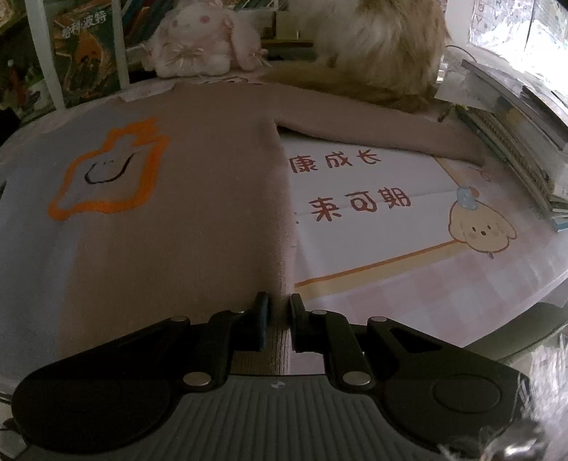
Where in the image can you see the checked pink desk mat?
I don't see any checked pink desk mat in this image.

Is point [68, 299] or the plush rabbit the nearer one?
Going with point [68, 299].

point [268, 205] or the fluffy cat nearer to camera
Should be point [268, 205].

